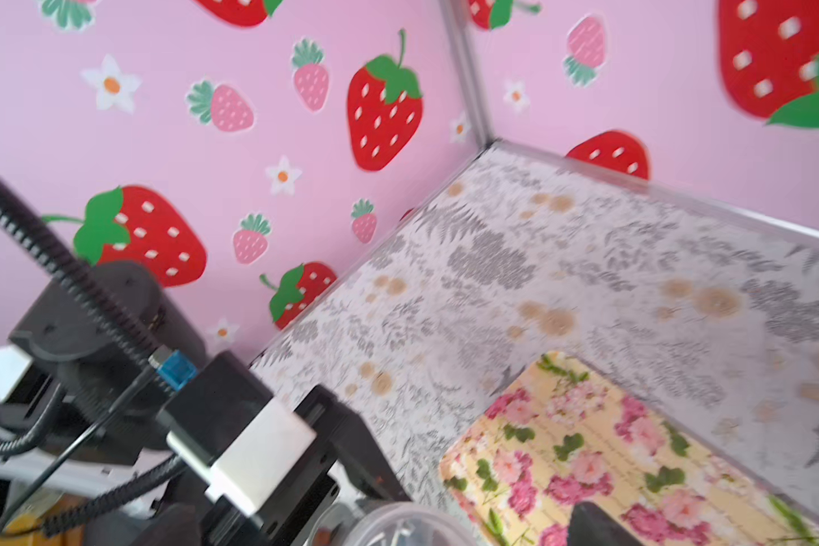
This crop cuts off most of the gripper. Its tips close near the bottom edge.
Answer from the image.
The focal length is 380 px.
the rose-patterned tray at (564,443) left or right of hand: right
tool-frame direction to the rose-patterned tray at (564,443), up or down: down
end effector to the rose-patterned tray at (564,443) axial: 26 cm
